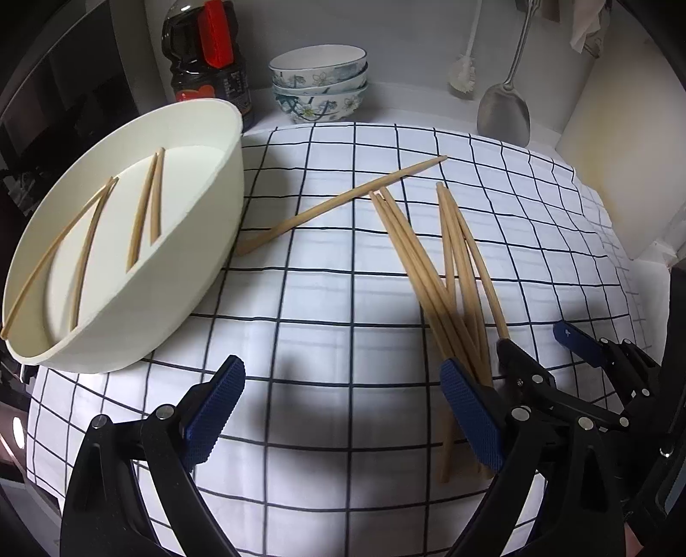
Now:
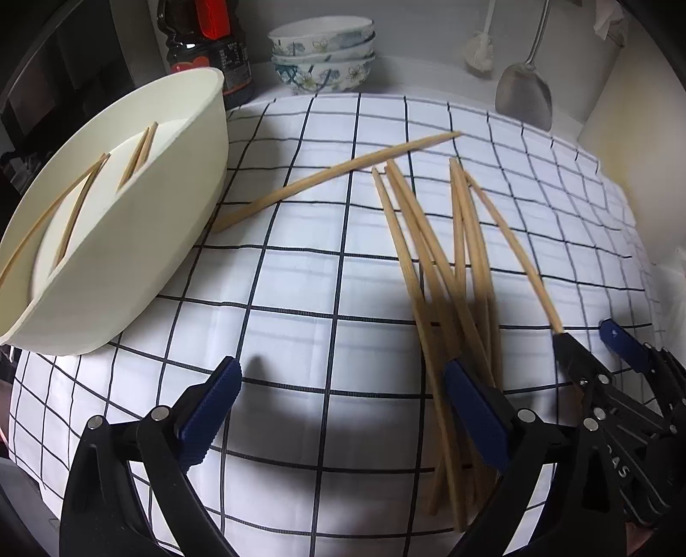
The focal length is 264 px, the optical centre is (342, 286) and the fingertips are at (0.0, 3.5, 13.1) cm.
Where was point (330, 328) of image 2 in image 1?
[348, 334]
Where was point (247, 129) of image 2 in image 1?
[254, 158]
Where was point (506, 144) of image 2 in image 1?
[487, 163]
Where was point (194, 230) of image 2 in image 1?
[222, 255]
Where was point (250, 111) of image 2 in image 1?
[254, 140]
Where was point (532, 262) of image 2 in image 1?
[511, 270]
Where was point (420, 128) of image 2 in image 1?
[410, 155]
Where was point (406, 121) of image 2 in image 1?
[397, 148]
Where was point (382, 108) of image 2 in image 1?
[375, 136]
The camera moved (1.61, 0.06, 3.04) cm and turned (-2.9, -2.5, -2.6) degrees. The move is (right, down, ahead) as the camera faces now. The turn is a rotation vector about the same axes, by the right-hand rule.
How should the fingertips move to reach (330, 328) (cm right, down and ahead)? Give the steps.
Match in image 1: (348, 334)
Lens distortion: small
Corrected for the turn = (348, 334) rotated by (2.9, 2.5, 2.6) degrees = (358, 321)
Shift in x = 358 − 330 = 28 px
Pixels from centre = 358 − 342 = 16 px
Depth = (focal length × move right − pixels from centre × move ahead) / shift = (264 × 1.61 − 16 × 3.04) / 28 = (425.04 − 48.64) / 28 = 376.4 / 28 = 13.4 cm
Right of the camera = (x − centre x) × depth / focal length = (330 − 342) × 13.4 / 264 = -0.6 cm
Down from the camera = (y − centre y) × depth / focal length = (328 − 286) × 13.4 / 264 = 2.1 cm
Offset = (right, down, depth) − fingertips = (-0.6, 2.1, 13.4) − (0.0, 3.5, 13.1) = (-0.6, -1.4, 0.3) cm
Between the fingers? maybe
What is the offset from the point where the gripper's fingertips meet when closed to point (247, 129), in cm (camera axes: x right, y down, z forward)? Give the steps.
Match in image 1: (254, 158)
Lens distortion: too large to triangulate
Depth by eye ≈ 21.0 cm
Right of the camera ≈ -9.2 cm
Down from the camera ≈ -15.2 cm
Offset = (right, down, depth) − fingertips = (-9.2, -15.2, 21.0) − (0.0, 3.5, 13.1) = (-9.2, -18.7, 7.9) cm
Between the fingers? no
